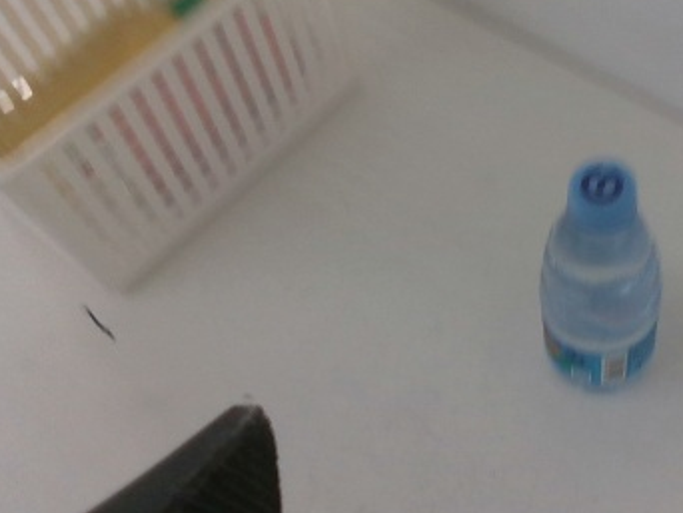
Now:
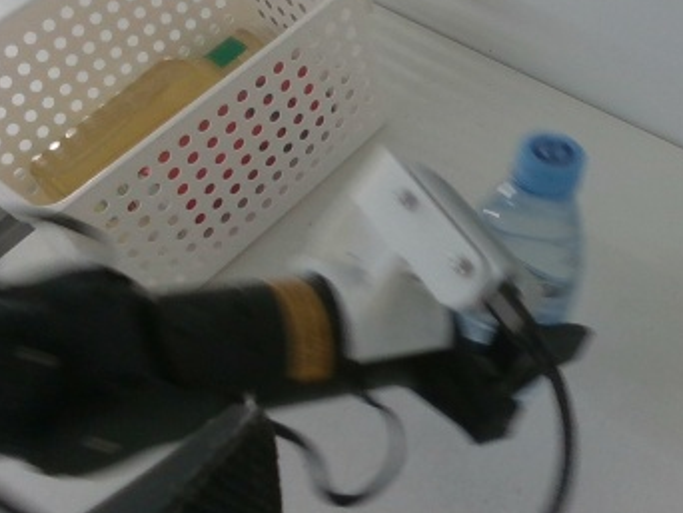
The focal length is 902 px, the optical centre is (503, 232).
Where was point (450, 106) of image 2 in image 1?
[426, 61]
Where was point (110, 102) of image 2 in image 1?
[59, 50]
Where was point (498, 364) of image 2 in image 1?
moved
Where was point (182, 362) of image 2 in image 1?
moved
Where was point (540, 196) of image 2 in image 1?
moved
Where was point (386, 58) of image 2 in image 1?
[359, 7]
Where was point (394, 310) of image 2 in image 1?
moved
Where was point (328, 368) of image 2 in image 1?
moved
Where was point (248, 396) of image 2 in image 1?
moved
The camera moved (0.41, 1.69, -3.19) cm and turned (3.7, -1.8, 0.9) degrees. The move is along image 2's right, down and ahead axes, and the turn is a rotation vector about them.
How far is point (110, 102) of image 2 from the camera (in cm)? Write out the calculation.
Same point in image 1: (59, 50)
Lens distortion: small
Without the rotation = (59, 50) rotated by (-3.7, 1.8, -0.9) degrees = (96, 119)
Parallax in y = 119 − 102 = 17 px
Pixels from centre = 119 − 232 = -113 px
Depth = (focal length × move down − pixels from centre × move ahead) / parallax = (902 × 1.69 − (-113) × (-3.19)) / 17 = (1524.38 − 360.47) / 17 = 1163.91 / 17 = 68.5 cm
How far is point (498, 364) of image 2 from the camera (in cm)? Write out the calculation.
Same point in image 1: it moved, so can't triangulate
Depth ≈ 39.6 cm
